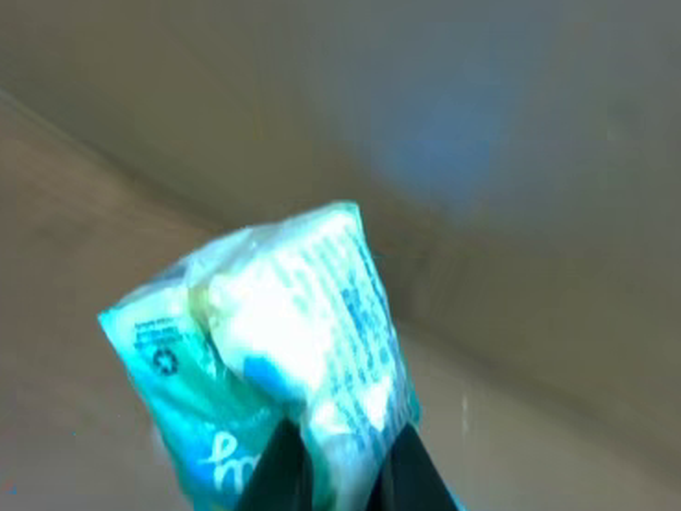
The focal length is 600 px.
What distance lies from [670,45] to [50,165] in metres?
0.434

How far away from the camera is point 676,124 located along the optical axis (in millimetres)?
249

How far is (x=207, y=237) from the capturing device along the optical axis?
1.501ft

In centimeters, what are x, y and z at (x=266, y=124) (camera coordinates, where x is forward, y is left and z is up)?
(38.0, 4.7, 8.3)

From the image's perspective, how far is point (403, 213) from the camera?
0.372 metres

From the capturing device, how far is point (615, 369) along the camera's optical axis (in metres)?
0.377

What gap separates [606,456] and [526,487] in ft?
0.217

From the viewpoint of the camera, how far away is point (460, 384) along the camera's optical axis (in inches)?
16.48

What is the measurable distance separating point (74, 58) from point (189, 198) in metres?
0.129

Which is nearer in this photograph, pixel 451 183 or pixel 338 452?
pixel 338 452

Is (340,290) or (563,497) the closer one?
(340,290)

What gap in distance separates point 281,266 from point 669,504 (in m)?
0.413

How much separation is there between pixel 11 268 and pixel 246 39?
0.229 m

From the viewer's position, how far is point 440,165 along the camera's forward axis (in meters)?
0.330

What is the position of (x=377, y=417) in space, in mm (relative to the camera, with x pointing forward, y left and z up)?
(86, -5, -23)

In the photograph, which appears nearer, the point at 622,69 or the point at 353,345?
the point at 353,345

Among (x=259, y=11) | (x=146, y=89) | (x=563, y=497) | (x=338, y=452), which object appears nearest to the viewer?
(x=338, y=452)

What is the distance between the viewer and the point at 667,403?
37.6 centimetres

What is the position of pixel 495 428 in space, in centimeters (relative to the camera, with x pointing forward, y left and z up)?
(40.3, -10.5, -11.7)

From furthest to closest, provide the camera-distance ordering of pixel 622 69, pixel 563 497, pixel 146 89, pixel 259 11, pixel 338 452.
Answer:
pixel 146 89
pixel 563 497
pixel 259 11
pixel 622 69
pixel 338 452

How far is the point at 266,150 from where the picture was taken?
39.7 centimetres

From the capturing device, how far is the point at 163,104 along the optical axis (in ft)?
1.376

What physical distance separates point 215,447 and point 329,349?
2.8 centimetres
